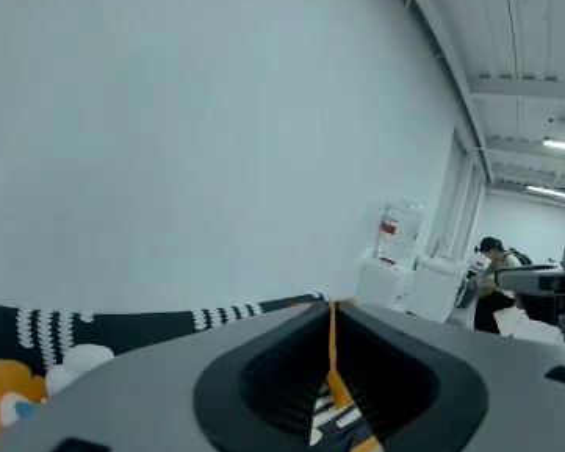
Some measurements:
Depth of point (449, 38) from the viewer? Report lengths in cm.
122.3 cm
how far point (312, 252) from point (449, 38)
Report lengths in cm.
201.7 cm
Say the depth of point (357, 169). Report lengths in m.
1.283 m
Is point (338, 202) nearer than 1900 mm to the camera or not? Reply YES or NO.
YES
